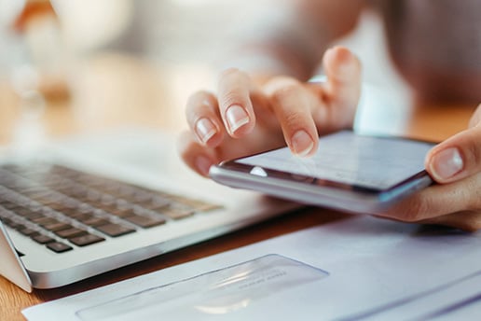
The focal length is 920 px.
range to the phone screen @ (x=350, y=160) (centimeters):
41.4
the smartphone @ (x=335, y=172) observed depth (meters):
0.386
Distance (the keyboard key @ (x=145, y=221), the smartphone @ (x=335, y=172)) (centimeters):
9.8
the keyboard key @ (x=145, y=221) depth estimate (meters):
0.432
